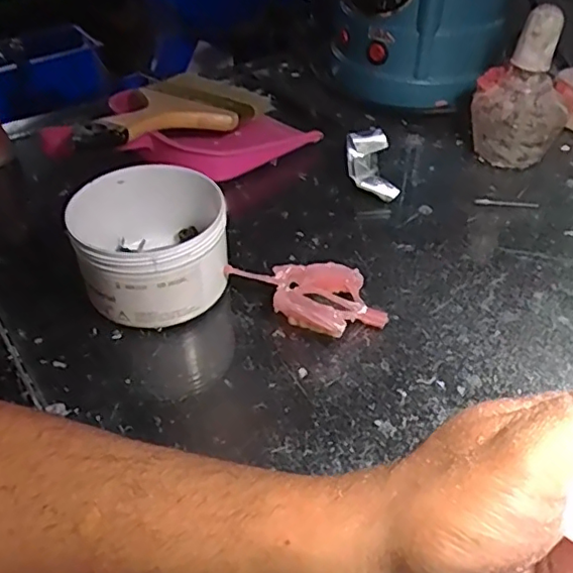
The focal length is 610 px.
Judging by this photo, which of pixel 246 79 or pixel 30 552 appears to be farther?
pixel 246 79

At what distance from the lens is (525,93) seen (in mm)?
473

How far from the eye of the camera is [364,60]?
0.562 meters

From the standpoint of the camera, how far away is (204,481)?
21.3 cm

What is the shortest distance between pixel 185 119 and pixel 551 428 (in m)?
0.389

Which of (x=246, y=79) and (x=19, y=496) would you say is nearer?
(x=19, y=496)

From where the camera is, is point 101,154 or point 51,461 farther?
point 101,154

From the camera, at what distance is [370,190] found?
0.460 metres

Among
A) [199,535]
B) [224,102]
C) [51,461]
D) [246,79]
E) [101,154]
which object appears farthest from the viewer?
[246,79]

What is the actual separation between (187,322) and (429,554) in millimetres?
228

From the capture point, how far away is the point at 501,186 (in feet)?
1.601

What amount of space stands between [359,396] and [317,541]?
5.59 inches

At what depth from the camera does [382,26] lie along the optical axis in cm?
53.3

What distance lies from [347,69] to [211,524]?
498 mm

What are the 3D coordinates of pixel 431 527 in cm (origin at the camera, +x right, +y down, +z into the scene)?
(4.2, 7.0, 17.7)

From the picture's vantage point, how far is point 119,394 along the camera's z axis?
0.331m

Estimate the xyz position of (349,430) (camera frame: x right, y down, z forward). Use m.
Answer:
(0.033, 0.075, 0.318)

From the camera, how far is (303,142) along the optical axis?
0.521 metres

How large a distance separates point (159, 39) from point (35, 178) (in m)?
0.468

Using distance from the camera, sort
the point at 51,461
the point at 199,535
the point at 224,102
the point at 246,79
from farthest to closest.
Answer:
the point at 246,79 > the point at 224,102 > the point at 51,461 > the point at 199,535

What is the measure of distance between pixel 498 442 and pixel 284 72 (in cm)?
52.5

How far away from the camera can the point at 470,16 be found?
20.81 inches

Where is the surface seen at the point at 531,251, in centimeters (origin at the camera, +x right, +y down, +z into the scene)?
(17.2, -2.4, 42.6)
